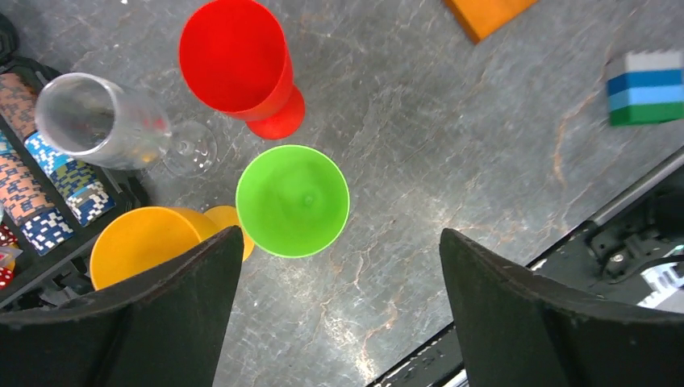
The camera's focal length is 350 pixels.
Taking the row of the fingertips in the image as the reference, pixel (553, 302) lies below it.
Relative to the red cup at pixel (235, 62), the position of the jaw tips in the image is lower.
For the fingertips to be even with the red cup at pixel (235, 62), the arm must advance 212 mm.
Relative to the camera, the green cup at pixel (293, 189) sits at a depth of 346 mm.
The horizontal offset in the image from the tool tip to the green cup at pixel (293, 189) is 51 mm left.
